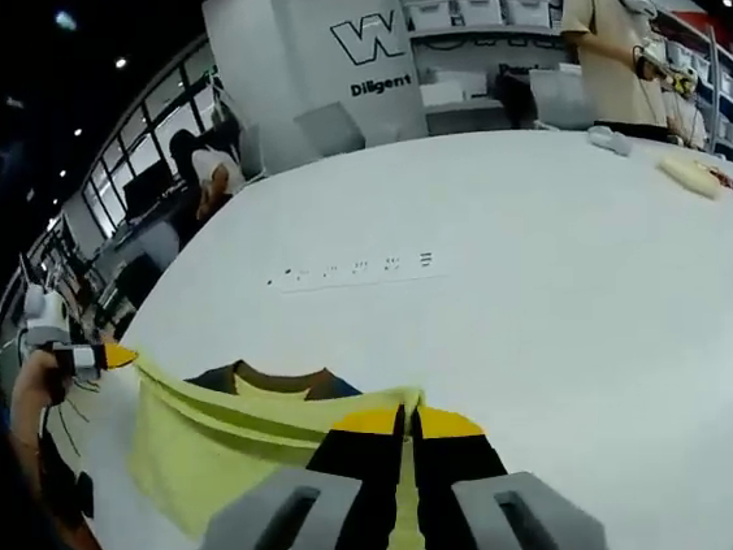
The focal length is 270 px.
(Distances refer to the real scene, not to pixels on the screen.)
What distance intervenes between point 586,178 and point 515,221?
23.6cm

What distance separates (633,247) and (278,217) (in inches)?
25.45

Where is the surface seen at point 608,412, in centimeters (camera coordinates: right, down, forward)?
(18.0, 10.6, 12.6)

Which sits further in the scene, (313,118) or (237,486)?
(313,118)

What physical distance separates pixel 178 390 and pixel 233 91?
8.259 ft

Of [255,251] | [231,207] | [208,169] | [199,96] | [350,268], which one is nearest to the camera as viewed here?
[350,268]

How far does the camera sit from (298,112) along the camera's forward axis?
75.84 inches

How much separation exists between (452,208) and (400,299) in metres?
0.191

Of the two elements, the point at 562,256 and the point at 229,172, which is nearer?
the point at 562,256

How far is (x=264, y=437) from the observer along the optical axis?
17.7 cm

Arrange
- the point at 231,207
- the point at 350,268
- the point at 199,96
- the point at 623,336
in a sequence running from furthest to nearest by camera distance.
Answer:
the point at 199,96 → the point at 231,207 → the point at 350,268 → the point at 623,336

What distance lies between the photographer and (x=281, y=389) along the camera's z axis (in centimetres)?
24.3

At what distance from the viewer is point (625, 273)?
0.205 meters

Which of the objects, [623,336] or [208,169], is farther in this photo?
[208,169]

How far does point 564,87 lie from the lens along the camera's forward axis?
104.1cm

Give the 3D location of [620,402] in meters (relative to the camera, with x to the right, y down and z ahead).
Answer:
(0.194, 0.101, 0.126)

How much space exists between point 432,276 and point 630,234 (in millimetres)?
294

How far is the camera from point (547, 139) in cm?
55.4

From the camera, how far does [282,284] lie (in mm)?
378

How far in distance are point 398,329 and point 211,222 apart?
0.773 m

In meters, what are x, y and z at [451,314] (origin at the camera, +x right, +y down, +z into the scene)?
(0.082, 0.038, 0.254)

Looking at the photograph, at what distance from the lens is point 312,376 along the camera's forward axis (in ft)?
0.805

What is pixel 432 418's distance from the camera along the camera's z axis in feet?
0.294
